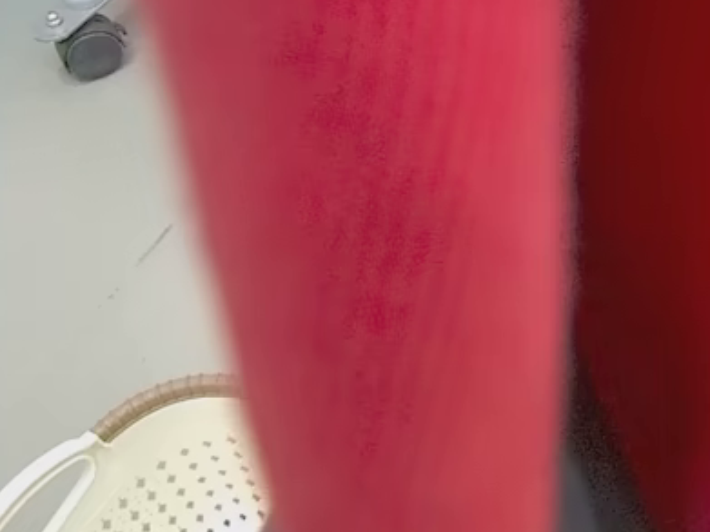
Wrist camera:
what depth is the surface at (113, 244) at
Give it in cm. About 74.5 centimeters
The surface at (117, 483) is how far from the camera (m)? About 0.486 meters
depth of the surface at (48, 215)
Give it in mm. About 773 millimeters
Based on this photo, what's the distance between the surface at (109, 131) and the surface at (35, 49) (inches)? About 6.2 inches
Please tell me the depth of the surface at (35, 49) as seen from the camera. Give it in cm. About 90.4 centimeters
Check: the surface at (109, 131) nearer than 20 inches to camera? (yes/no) No
